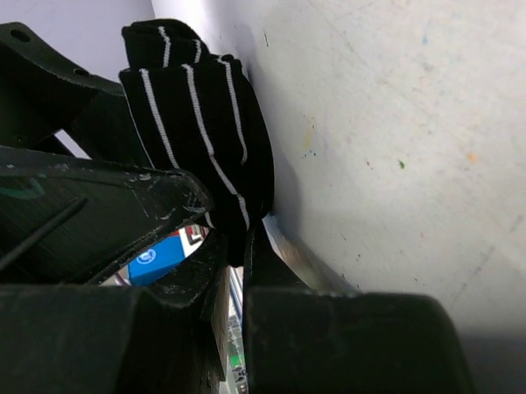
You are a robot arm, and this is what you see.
[INFO] the fabric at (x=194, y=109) offset left or right of the jaws: 1.4 cm left
[INFO] fingertip approach distance the fabric: 0.7 cm
